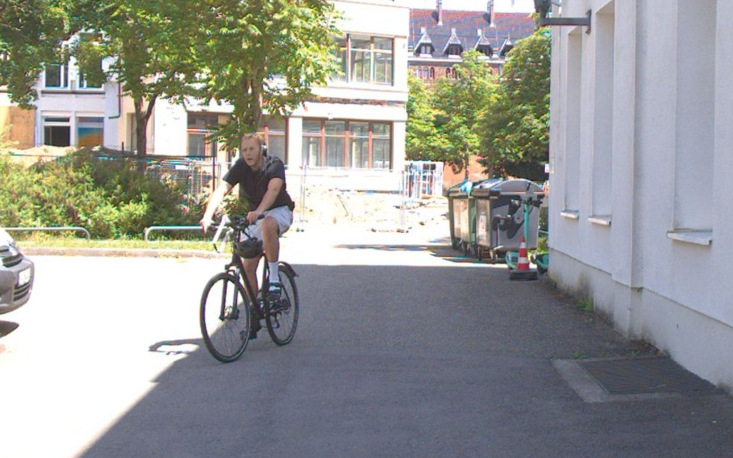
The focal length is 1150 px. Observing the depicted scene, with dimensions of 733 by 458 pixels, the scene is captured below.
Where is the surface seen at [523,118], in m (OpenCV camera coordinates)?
(9.26, -6.19, 67.01)

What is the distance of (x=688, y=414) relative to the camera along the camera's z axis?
7117 mm

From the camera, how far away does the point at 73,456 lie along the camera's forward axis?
6630 millimetres

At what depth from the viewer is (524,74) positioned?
2836 inches

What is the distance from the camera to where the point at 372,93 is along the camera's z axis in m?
59.0

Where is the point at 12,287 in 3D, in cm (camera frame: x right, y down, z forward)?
(-323, 50, 1090)

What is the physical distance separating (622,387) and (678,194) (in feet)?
6.18

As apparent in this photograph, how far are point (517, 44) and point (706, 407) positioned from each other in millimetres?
66673

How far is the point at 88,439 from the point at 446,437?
2.12 metres

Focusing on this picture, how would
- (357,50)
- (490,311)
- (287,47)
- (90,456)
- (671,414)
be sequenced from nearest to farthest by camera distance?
1. (90,456)
2. (671,414)
3. (490,311)
4. (287,47)
5. (357,50)

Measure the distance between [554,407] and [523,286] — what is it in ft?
26.8

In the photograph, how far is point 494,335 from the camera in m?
11.0

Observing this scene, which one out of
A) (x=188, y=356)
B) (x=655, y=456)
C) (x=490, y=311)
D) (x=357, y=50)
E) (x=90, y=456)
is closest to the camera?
(x=655, y=456)

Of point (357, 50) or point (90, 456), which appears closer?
point (90, 456)

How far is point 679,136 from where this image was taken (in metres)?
9.25

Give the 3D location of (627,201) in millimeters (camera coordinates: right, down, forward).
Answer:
(2496, -246, 10863)

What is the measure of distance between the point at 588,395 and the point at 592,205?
18.0 feet

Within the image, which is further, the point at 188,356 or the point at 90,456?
the point at 188,356

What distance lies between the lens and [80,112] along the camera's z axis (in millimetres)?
59656

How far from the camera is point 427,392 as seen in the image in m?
8.23

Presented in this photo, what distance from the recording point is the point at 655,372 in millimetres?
8734

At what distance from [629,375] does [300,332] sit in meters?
3.37
